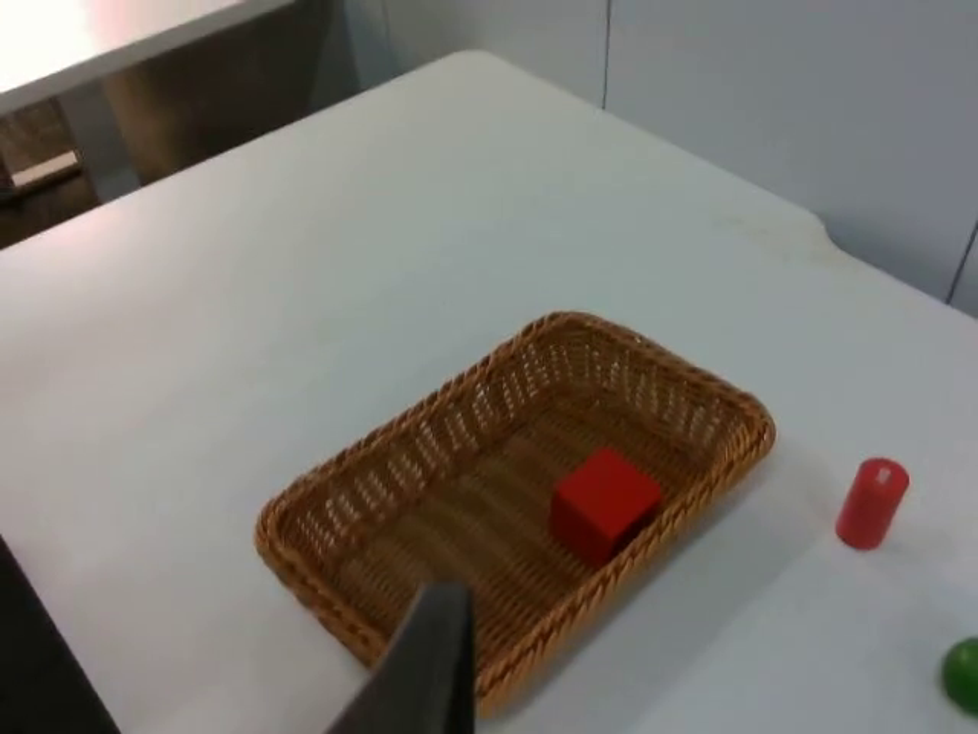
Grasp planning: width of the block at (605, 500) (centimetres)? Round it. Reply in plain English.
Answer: 7 cm or so.
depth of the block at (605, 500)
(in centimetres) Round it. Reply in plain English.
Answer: Its depth is about 54 cm.
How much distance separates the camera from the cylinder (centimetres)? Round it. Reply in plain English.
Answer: Its depth is about 55 cm.
